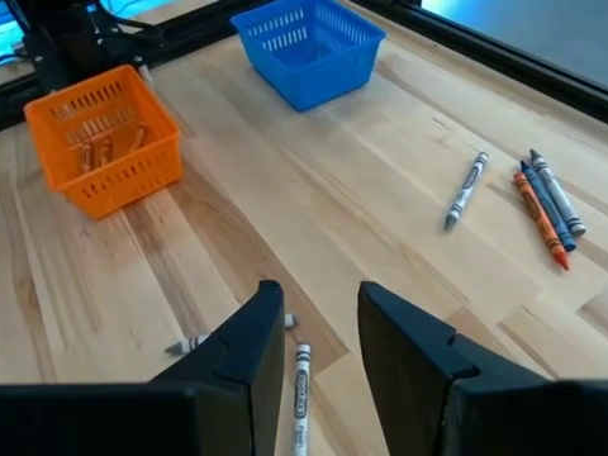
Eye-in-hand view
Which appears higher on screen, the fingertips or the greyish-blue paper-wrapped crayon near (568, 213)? The greyish-blue paper-wrapped crayon near (568, 213).
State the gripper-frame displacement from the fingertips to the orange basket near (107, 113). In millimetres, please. left 211, then up 17, then forward 368
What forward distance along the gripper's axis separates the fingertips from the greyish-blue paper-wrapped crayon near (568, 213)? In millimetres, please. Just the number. 195
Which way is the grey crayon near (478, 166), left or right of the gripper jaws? right
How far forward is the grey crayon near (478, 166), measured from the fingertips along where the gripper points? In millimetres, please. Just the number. 249
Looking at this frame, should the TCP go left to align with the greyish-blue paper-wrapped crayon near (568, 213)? No.
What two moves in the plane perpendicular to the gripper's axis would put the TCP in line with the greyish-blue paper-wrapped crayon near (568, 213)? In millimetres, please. right 200, then down 41
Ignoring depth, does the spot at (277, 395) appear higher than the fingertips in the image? No.
